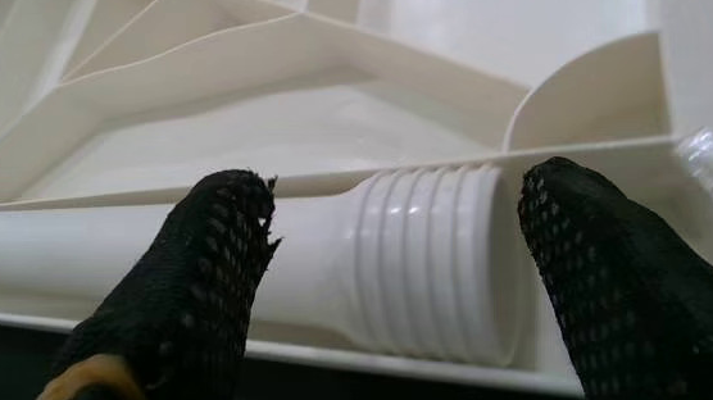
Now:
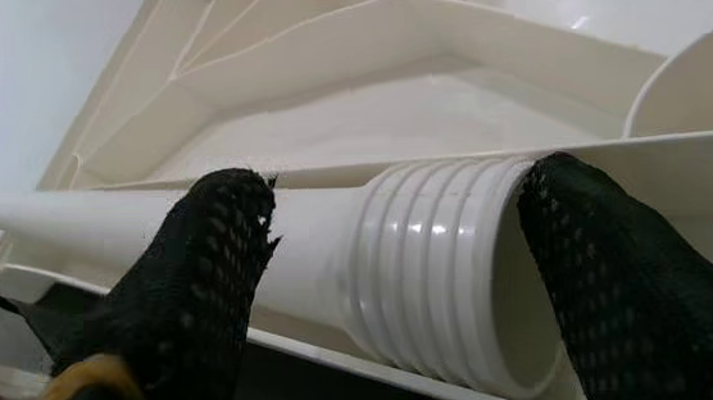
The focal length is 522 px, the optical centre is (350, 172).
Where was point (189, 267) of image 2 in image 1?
on the gripper
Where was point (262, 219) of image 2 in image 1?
on the gripper
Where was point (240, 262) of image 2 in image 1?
on the gripper
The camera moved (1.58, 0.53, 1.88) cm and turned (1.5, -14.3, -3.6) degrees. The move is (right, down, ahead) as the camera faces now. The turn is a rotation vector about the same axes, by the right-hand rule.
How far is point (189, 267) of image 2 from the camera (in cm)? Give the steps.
In image 1: it moves with the camera, so can't triangulate
Depth by eye ≈ 6.7 cm
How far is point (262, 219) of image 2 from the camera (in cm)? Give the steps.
In image 1: it moves with the camera, so can't triangulate
Depth by eye ≈ 9.5 cm
